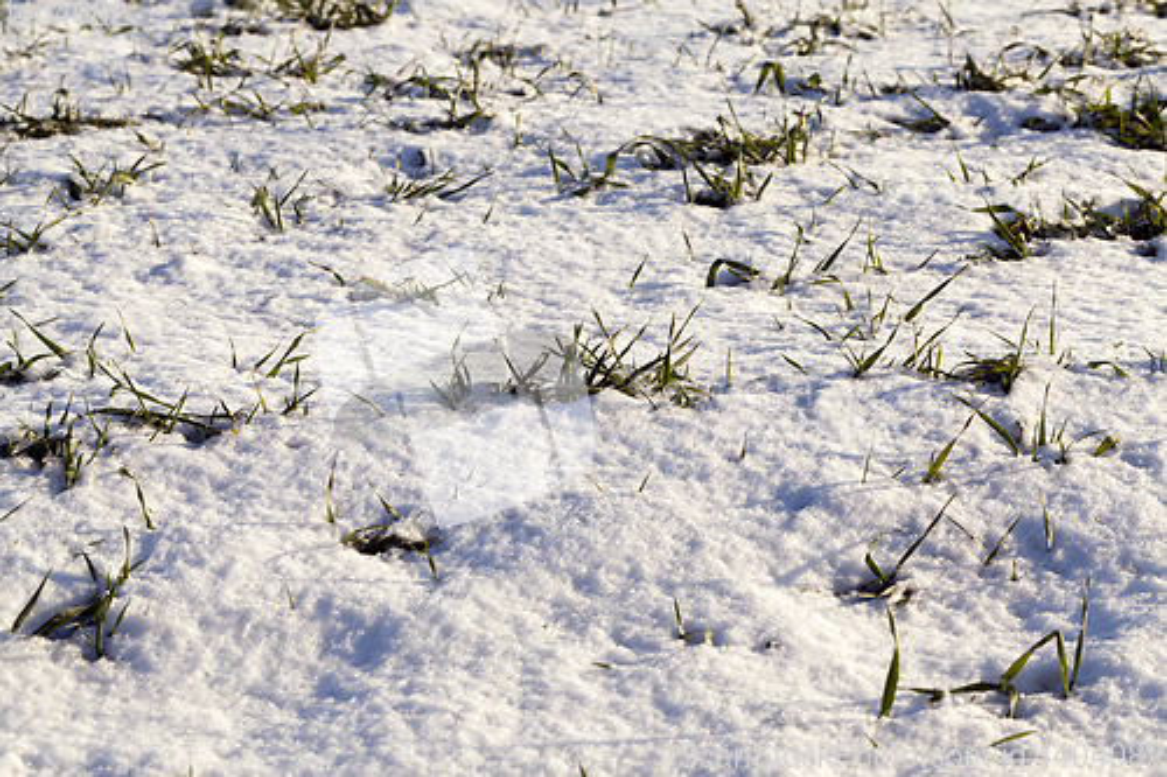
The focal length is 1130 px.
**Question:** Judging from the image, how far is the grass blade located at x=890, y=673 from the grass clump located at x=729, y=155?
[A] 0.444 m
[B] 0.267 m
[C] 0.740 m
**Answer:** [C] 0.740 m

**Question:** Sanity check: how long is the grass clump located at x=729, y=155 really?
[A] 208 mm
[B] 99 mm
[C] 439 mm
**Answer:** [A] 208 mm

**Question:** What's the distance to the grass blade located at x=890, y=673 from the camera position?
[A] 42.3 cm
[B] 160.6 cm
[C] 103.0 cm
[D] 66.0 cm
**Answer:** [D] 66.0 cm

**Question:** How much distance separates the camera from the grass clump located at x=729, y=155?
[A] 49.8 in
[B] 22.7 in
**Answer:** [A] 49.8 in

